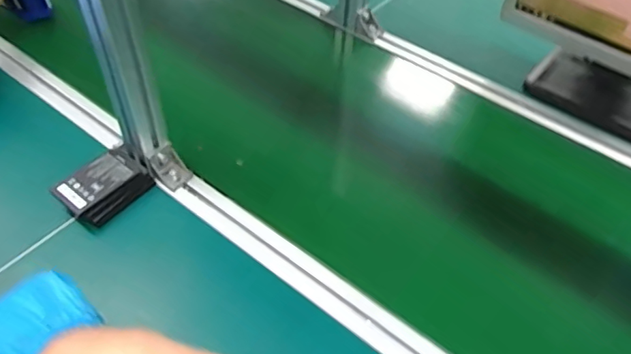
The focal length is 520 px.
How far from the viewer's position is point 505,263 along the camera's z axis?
1.167m

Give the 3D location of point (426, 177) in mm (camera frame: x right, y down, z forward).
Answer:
(254, 1, 1180)

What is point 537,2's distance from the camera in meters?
0.774

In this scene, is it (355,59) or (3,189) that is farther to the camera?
(355,59)

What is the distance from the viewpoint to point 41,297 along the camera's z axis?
325 mm

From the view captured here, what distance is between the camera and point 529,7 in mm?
783

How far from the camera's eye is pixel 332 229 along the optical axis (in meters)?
1.229

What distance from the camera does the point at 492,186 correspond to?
45.21 inches

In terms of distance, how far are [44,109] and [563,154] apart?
0.947 metres

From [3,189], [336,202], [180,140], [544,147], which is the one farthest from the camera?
[336,202]

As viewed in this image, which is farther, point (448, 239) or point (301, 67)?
point (448, 239)

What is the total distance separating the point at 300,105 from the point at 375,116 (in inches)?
6.56

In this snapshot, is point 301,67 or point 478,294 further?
point 478,294

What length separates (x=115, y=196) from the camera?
612 mm

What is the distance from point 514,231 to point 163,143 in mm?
816

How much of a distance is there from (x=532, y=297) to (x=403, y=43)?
25.36 inches

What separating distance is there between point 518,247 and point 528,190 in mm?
133

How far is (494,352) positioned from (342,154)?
574 millimetres

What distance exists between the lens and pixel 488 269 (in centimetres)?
118.8

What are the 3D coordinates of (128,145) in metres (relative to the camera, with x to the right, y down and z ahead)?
(-0.235, -0.040, 0.649)

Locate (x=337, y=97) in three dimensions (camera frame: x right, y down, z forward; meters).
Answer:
(0.045, -0.161, 1.051)

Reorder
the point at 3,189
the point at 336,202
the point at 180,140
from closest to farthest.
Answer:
the point at 3,189
the point at 180,140
the point at 336,202

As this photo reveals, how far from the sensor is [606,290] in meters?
1.045
